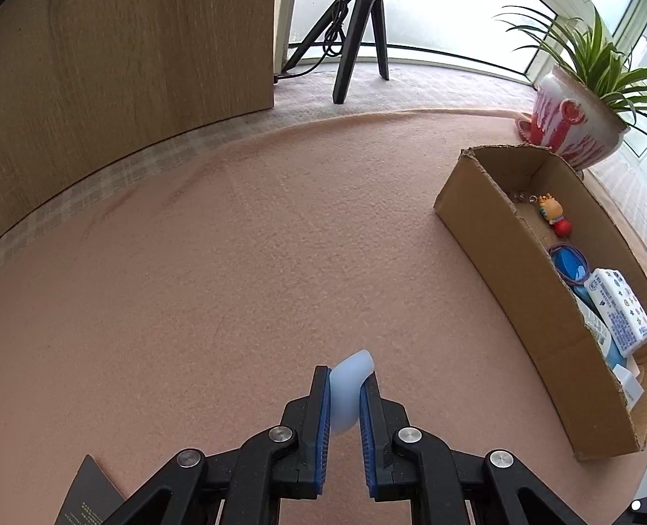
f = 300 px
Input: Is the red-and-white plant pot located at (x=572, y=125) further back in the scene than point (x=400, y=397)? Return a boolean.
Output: true
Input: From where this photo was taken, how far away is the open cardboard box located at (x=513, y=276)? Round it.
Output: about 17 cm
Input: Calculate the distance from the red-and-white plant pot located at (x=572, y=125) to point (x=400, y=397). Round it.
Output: about 42 cm
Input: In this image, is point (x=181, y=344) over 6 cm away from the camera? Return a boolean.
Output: true
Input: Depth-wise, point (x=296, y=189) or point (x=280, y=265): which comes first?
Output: point (x=280, y=265)
